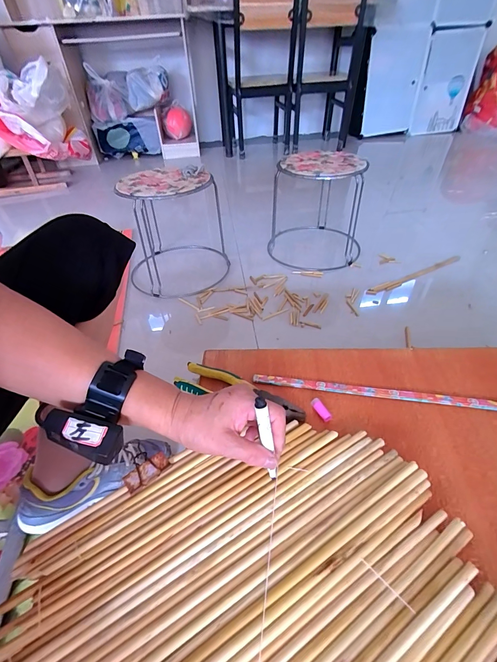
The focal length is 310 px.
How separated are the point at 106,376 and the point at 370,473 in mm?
297

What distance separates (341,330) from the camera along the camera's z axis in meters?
0.90

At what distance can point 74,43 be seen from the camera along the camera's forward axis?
2.01m

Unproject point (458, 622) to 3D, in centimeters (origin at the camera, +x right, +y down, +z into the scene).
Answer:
(16.9, 23.4, 25.1)

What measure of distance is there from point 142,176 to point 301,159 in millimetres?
545

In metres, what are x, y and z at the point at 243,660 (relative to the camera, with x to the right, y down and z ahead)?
(-0.004, 0.258, 0.245)

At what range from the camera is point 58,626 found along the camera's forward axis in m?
0.27

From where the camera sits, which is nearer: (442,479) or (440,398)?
(442,479)

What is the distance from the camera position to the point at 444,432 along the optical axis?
0.39m

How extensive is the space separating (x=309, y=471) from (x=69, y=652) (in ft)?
0.84

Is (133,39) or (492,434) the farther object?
(133,39)

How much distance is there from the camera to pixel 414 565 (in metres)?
0.28

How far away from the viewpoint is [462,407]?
419mm

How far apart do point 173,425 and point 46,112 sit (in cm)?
213.6

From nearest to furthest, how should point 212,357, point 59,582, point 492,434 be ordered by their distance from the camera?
1. point 59,582
2. point 492,434
3. point 212,357

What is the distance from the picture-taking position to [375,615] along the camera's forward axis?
259 millimetres

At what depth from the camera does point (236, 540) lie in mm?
303

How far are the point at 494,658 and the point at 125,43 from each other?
3.06m

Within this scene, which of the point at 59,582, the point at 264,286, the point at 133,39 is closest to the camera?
the point at 59,582

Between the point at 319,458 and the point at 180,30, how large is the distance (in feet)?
9.28

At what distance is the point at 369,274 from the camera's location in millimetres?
1145

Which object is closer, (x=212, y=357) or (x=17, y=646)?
(x=17, y=646)

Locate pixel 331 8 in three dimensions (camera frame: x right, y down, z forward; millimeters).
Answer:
(537, -2091, 2025)
